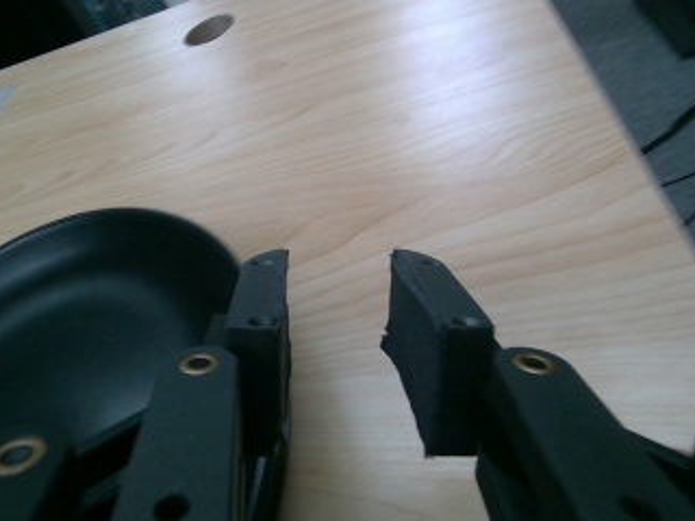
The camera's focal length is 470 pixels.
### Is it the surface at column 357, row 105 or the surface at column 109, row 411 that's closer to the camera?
the surface at column 109, row 411

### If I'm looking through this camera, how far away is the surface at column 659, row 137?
103.7 cm

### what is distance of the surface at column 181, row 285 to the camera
20.6 cm

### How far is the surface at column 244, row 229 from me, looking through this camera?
24.7 cm

